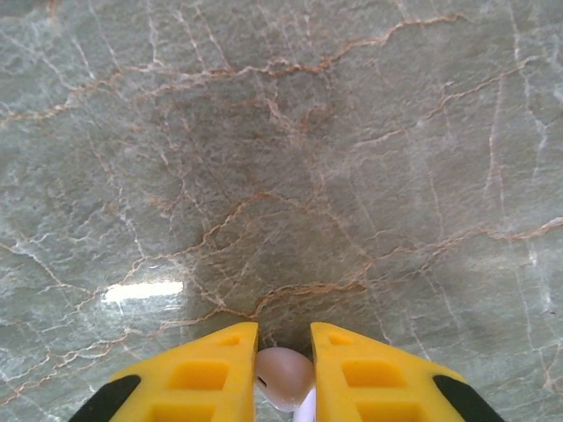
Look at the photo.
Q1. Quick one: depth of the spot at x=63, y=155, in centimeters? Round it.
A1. 8 cm

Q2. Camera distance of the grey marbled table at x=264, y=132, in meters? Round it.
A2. 0.08 m

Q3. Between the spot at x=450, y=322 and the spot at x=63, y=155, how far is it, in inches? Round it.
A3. 4 in

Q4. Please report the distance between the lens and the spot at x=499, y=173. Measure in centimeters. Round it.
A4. 8 cm

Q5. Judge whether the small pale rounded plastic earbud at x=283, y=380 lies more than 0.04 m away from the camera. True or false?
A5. true

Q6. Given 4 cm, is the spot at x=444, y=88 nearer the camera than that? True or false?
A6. false

